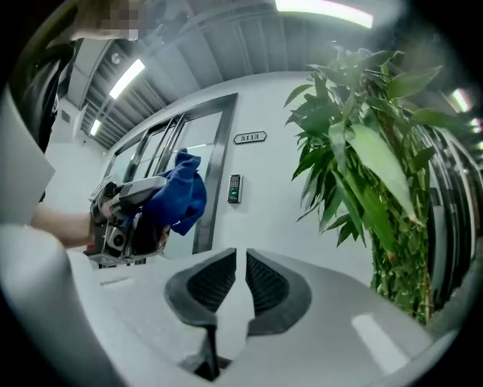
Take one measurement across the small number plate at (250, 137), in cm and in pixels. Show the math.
Real size ≈ 27.2 cm
Edge pixels: (233, 140), (267, 135)
Size in the image = √((267 - 233)² + (140 - 135)²) = 34 px
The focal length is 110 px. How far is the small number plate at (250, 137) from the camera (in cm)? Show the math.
Distance = focal length × real size / size in the image = 110 × 27.2 / 34 = 88.0 cm
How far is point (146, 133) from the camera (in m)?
1.577
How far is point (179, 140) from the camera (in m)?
1.222
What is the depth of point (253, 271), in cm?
8.8
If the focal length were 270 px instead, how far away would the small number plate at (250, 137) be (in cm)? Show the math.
Distance = focal length × real size / size in the image = 270 × 27.2 / 34 = 216.0 cm
